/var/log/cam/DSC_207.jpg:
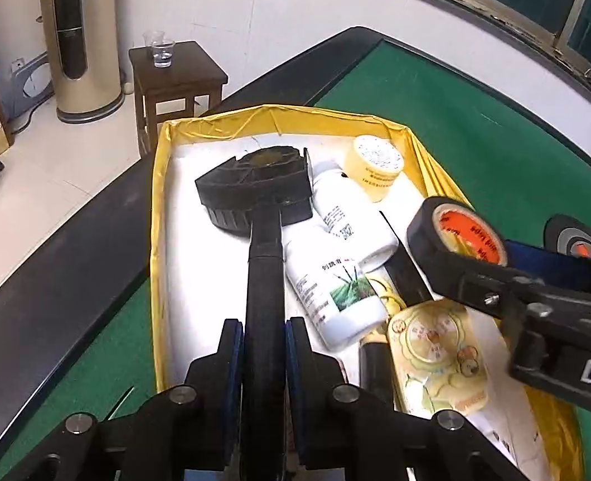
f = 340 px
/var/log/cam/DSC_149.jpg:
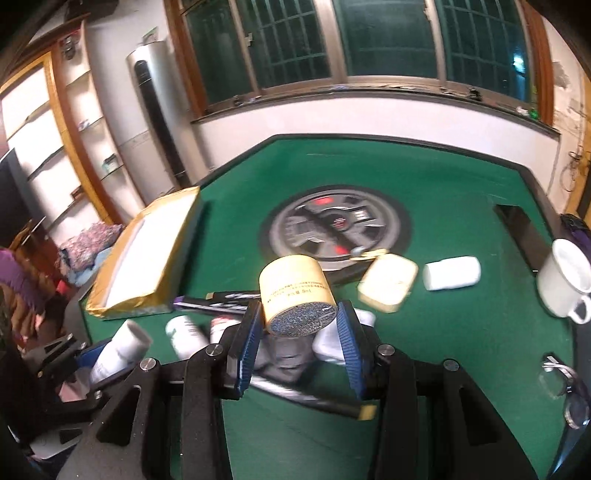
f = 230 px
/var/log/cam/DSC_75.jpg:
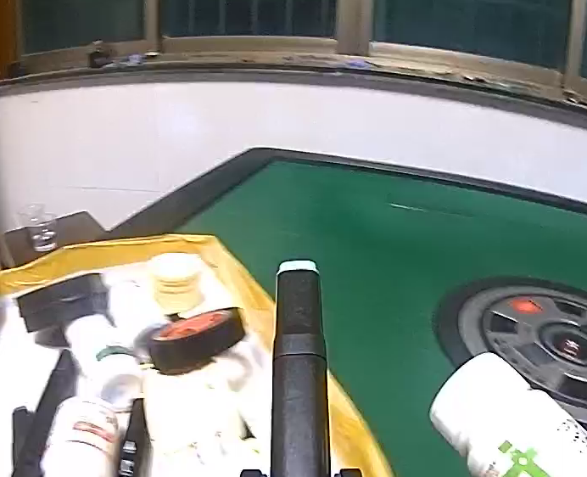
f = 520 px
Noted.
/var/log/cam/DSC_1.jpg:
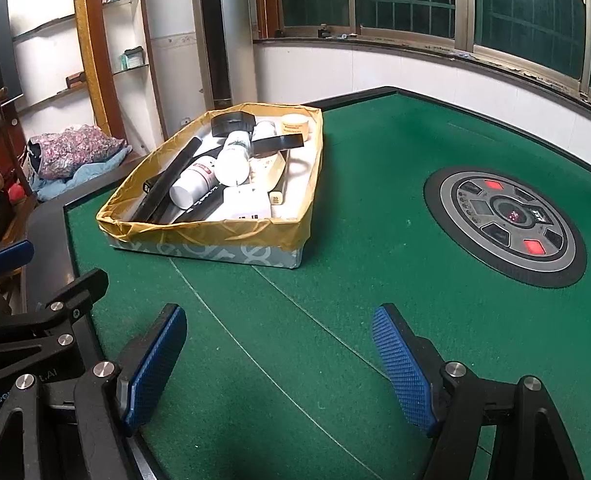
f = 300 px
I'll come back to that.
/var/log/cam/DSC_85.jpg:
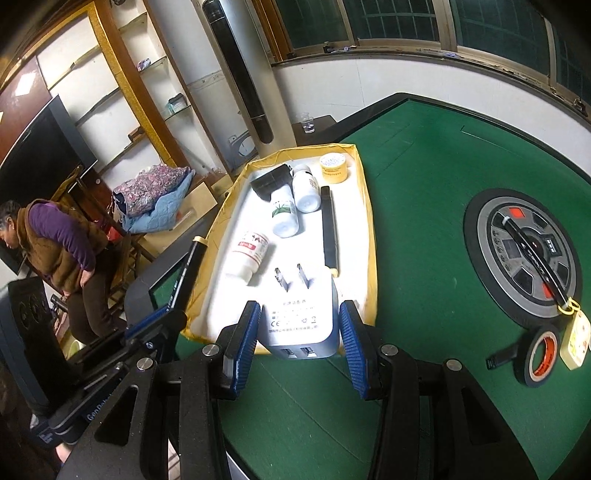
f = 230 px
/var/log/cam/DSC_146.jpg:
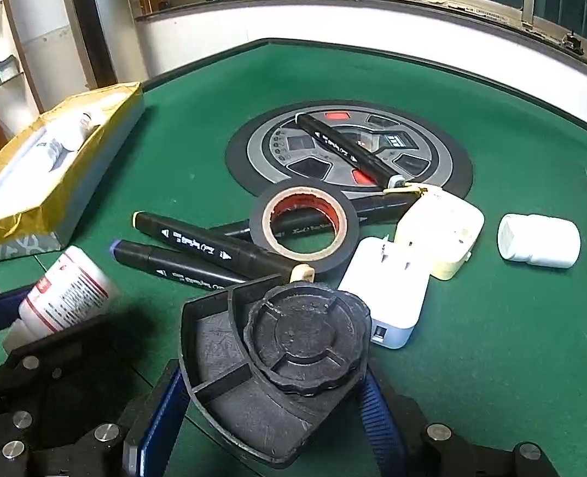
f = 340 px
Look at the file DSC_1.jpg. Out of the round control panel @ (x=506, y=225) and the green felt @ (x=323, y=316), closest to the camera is the green felt.
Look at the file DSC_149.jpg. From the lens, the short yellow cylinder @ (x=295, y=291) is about 10.8 cm away.
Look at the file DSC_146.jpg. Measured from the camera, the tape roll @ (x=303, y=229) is 20.6 cm away.
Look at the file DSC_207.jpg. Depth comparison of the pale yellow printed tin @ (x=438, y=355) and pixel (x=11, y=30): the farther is pixel (x=11, y=30).
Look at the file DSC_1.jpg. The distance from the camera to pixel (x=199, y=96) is 183.2 cm.
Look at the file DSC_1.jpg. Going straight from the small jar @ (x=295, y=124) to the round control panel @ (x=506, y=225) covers 29.2 cm.
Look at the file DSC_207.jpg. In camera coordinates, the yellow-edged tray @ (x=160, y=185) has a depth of 16.3 cm.
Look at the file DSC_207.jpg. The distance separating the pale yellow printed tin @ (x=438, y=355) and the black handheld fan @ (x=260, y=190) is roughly 12.0 cm.
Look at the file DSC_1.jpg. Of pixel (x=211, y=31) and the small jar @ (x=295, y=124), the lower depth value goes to the small jar @ (x=295, y=124).
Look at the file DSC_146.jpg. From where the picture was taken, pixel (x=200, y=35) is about 146.8 cm away.
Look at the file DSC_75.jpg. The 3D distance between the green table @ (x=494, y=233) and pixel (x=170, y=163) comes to 117.8 cm.
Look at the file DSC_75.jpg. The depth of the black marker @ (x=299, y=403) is 11.9 cm.
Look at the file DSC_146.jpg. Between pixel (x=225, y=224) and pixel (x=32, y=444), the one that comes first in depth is pixel (x=32, y=444).
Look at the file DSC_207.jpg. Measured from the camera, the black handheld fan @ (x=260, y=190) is 16.8 cm away.
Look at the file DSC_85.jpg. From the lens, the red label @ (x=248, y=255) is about 23.2 cm away.
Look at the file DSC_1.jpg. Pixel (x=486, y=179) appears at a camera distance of 33.4 cm.
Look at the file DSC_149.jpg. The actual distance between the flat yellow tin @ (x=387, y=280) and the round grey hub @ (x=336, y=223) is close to 13.5 cm.
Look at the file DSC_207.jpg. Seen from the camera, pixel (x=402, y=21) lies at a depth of 98.5 cm.
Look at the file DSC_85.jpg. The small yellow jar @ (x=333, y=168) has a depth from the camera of 29.0 cm.
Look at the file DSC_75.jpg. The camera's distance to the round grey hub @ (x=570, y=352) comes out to 34.8 cm.
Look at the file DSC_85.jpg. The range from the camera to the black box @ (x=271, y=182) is 28.7 cm.
